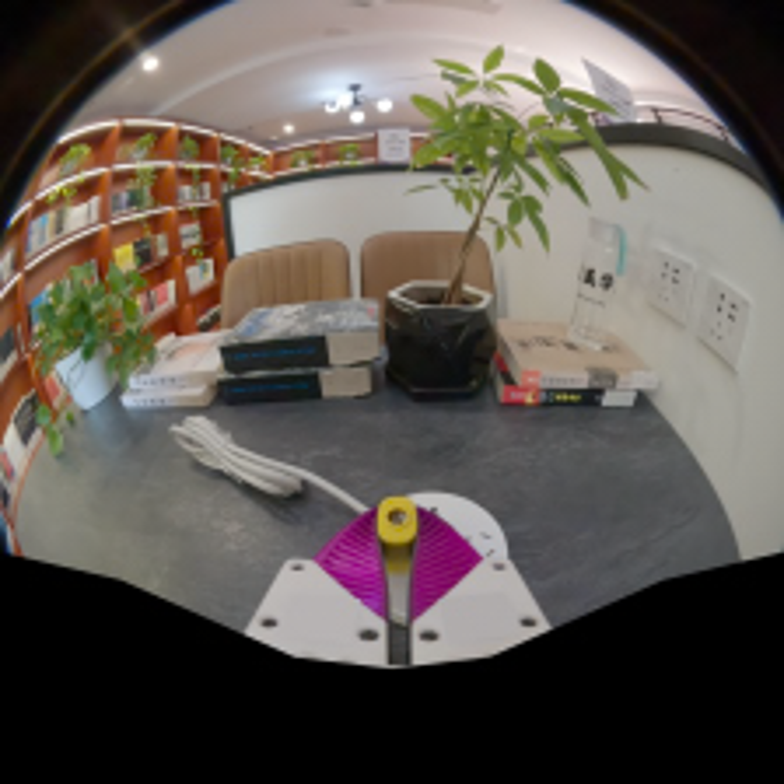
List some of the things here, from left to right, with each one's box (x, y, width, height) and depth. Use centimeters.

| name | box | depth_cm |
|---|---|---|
| thick book | [119, 385, 98, 25] | 36.5 |
| thick book | [130, 332, 94, 56] | 40.3 |
| white coiled cable | [168, 416, 200, 98] | 26.0 |
| thick book | [217, 364, 157, 42] | 36.6 |
| brown leather chair | [220, 238, 130, 91] | 80.7 |
| thick book | [220, 298, 162, 76] | 34.1 |
| brown leather chair | [360, 231, 134, 95] | 84.0 |
| black plant pot | [385, 280, 112, 119] | 32.3 |
| white round power strip | [388, 490, 120, 136] | 19.2 |
| thick book | [490, 354, 147, 52] | 34.2 |
| thick book | [497, 318, 161, 74] | 35.3 |
| clear plastic bottle | [567, 217, 59, 133] | 30.2 |

